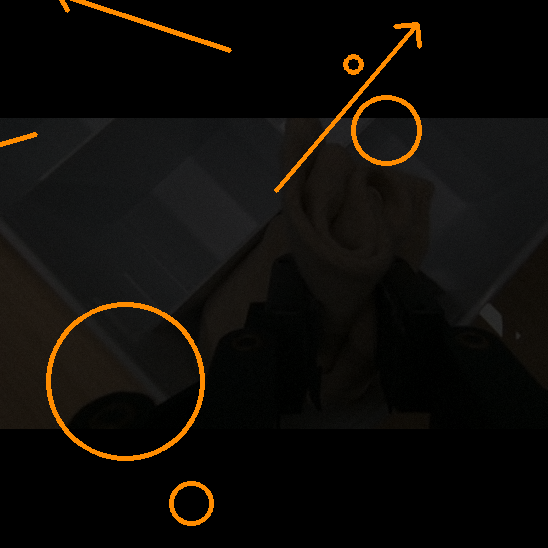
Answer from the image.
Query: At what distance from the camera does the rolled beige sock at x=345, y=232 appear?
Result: 7.8 centimeters
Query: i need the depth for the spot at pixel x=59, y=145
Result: 18.4 centimeters
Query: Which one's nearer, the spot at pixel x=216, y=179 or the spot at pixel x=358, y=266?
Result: the spot at pixel x=358, y=266
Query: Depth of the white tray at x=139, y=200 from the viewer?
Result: 18.1 centimeters
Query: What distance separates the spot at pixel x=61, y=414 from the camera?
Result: 17.8 centimeters
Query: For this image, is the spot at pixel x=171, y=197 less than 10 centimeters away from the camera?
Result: no
